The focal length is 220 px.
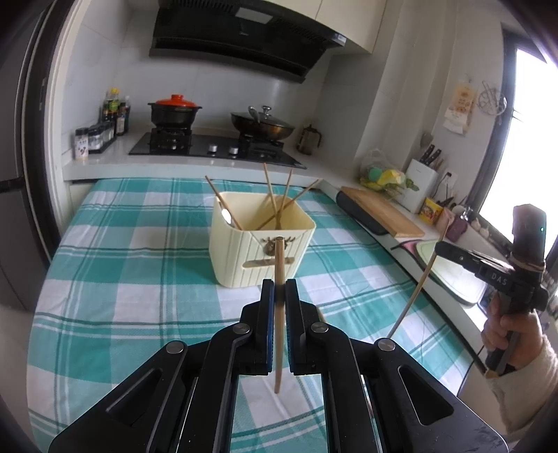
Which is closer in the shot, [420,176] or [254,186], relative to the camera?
[254,186]

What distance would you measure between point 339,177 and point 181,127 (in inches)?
30.45

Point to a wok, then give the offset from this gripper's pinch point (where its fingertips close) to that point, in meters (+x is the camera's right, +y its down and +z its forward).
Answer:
(263, 125), offset (-0.056, -0.480, 0.704)

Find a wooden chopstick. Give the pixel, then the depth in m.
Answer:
[279,258], 0.154 m

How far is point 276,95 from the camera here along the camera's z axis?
1.126 metres

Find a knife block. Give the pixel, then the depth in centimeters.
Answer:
[420,184], 86.5 centimeters

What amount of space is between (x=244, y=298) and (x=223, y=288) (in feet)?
0.135

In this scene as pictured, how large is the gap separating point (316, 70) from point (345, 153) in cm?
63.3

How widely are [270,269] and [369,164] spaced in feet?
2.832

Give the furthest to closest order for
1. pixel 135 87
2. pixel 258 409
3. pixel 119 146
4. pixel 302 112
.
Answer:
pixel 302 112 → pixel 135 87 → pixel 119 146 → pixel 258 409

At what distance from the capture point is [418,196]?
2.904 ft

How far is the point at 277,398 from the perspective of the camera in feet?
0.726

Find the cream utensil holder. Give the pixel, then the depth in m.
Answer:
(241,258), 0.330 m

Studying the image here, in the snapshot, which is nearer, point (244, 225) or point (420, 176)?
point (244, 225)

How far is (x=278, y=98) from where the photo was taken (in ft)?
3.763

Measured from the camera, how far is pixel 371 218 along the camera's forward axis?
26.29 inches

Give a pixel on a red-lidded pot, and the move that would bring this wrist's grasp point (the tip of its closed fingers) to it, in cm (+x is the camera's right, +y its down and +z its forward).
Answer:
[174,113], offset (-41.2, -50.9, 57.5)

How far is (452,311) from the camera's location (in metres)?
0.394

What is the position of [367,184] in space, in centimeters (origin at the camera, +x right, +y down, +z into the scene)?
(44.8, -22.9, 99.1)

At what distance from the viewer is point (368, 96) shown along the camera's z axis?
873 mm

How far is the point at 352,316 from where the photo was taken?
1.242 ft

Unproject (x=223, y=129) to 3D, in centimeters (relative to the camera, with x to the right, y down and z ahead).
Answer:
(-31.6, -59.5, 114.3)
